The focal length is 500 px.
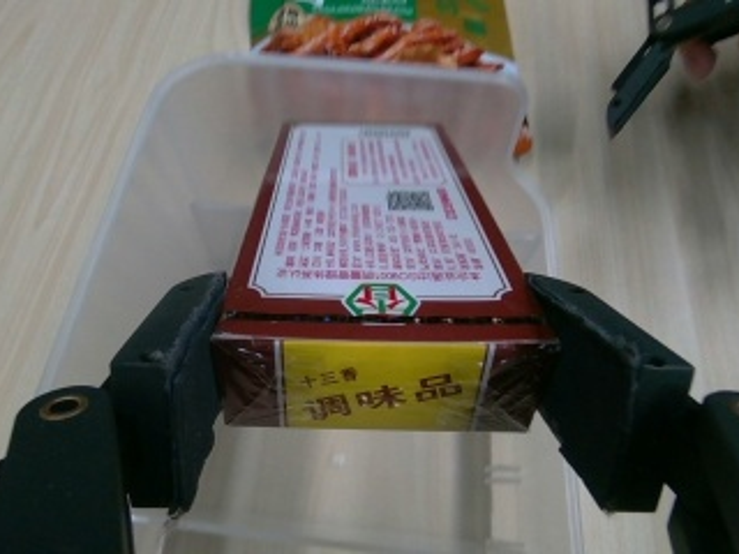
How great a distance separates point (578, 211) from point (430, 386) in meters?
0.21

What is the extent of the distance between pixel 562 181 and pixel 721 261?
0.273 ft

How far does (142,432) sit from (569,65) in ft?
1.05

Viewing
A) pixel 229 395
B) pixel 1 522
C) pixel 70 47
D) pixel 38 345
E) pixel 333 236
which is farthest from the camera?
pixel 70 47

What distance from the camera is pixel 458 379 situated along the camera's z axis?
0.09 metres

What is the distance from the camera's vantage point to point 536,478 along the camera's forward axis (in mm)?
204

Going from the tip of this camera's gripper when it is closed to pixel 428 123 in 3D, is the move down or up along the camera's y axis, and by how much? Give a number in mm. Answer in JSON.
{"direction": "up", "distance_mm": 64}

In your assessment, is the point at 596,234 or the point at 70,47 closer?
the point at 596,234

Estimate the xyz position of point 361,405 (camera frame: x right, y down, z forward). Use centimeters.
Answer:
(-0.2, 2.2, 8.7)

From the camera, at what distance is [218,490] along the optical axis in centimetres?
19.2

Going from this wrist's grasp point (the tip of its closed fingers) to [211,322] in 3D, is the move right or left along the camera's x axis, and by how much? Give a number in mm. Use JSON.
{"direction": "left", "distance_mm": 27}

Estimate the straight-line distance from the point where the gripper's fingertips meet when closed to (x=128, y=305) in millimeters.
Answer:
82

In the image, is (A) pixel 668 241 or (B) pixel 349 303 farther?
(A) pixel 668 241

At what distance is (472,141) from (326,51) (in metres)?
0.14

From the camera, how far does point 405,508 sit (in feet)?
0.64

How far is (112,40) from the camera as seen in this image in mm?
297

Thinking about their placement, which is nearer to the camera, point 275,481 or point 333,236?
point 333,236

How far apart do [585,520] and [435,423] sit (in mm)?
148

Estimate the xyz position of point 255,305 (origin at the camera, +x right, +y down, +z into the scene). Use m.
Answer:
(-0.020, 0.005, 0.086)

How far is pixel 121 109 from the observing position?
0.897 ft

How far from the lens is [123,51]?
0.961ft

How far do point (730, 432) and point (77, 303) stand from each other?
0.445 ft

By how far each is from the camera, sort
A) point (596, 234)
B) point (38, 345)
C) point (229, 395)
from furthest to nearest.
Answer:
point (596, 234) > point (38, 345) > point (229, 395)

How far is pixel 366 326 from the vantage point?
0.08 metres

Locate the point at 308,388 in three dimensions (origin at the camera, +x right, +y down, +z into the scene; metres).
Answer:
(-0.011, 0.019, 0.085)

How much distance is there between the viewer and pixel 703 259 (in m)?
0.26

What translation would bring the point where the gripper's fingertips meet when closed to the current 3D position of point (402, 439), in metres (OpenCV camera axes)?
(0.013, 0.059, 0.093)
